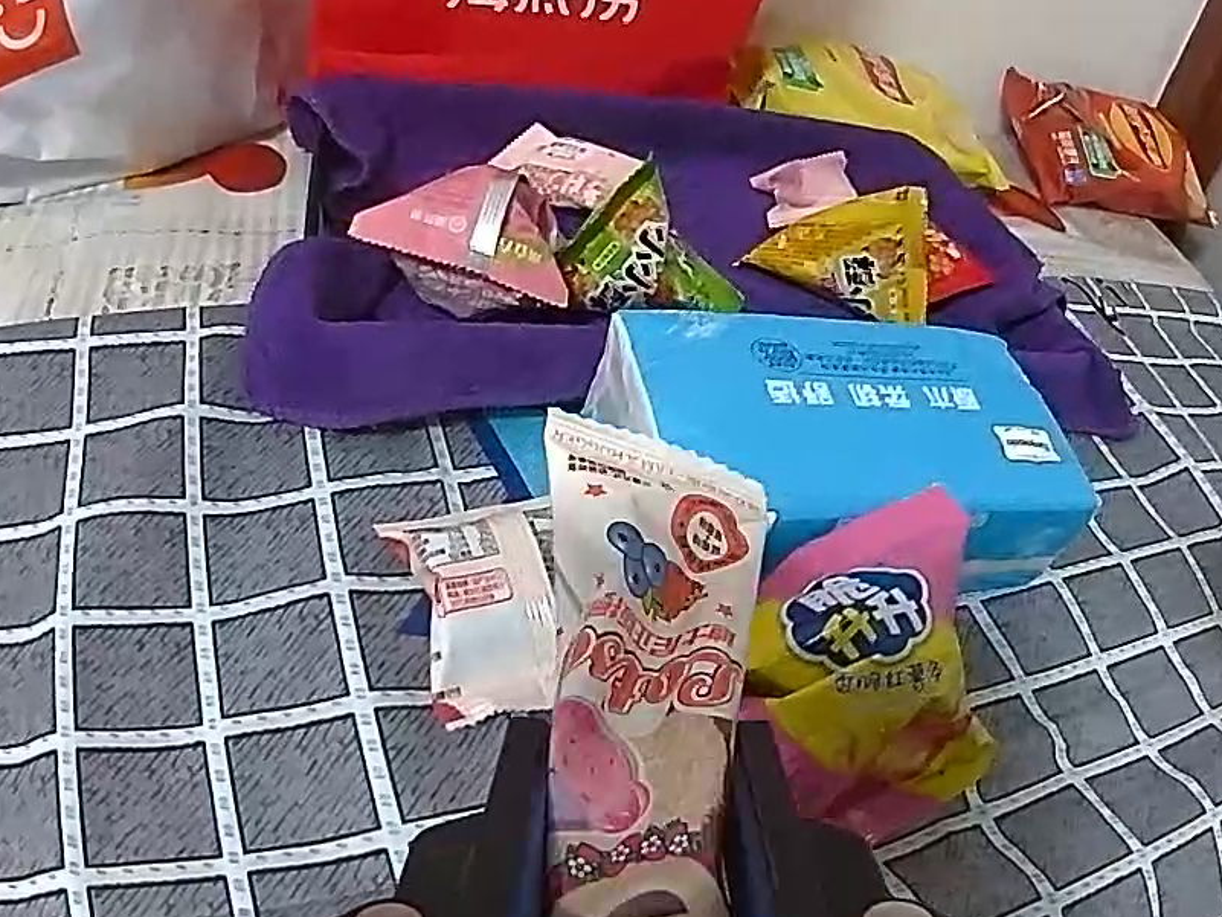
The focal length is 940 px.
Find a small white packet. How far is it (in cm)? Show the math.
Location: (481, 611)
Edges: (462, 512), (498, 715)
Apparent span = sqrt((498 - 462)^2 + (715 - 512)^2) = 206 px
Physical span: about 6.0 cm
Depth = focal length * physical span / apparent span = 940 * 6.0 / 206 = 27.4 cm
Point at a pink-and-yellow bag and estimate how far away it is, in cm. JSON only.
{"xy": [858, 653], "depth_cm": 21.7}
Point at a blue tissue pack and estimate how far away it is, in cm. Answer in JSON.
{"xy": [852, 427], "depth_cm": 27.7}
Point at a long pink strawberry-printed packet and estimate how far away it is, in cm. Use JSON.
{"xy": [647, 745], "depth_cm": 10.7}
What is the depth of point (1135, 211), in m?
0.619
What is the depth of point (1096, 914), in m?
0.241
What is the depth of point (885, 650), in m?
0.215
